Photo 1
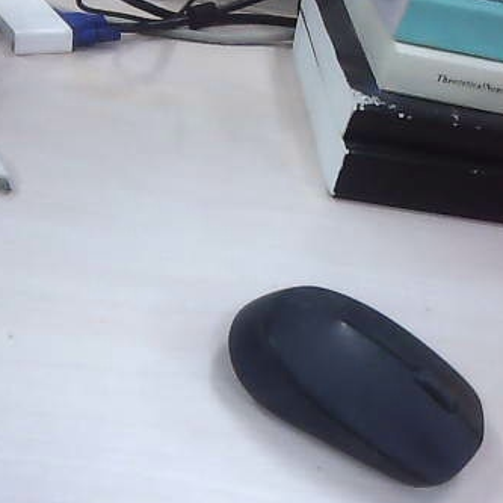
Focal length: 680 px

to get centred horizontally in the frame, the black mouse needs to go left.
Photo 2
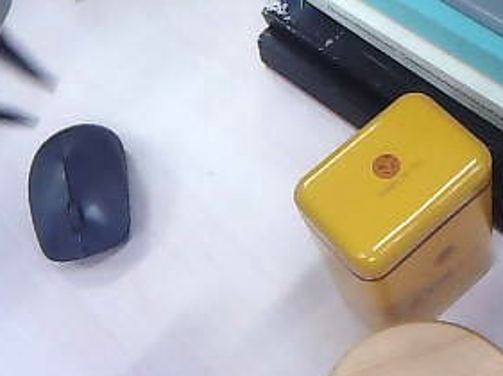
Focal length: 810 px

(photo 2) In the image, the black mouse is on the left.
